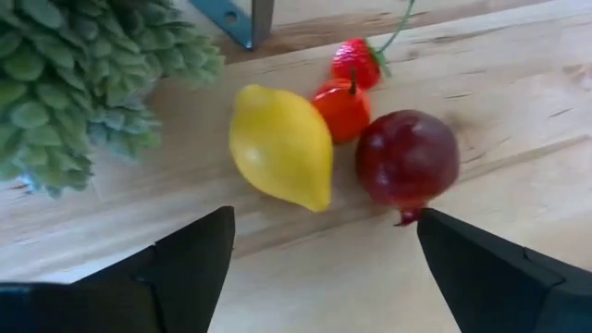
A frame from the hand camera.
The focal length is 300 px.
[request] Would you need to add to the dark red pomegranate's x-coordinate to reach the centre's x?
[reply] No
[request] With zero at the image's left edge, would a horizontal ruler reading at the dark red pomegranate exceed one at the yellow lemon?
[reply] Yes
